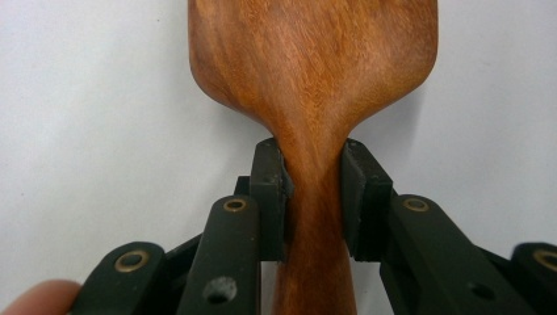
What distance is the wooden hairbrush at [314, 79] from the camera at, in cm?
Around 7.7 centimeters.
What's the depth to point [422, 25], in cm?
Around 8.1 centimeters.
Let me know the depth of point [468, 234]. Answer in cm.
Around 10.8 centimeters.
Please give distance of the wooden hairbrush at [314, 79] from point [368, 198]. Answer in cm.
Around 3.5 centimeters.
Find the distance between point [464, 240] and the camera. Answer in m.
Around 0.058 meters.
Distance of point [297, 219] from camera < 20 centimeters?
Yep.
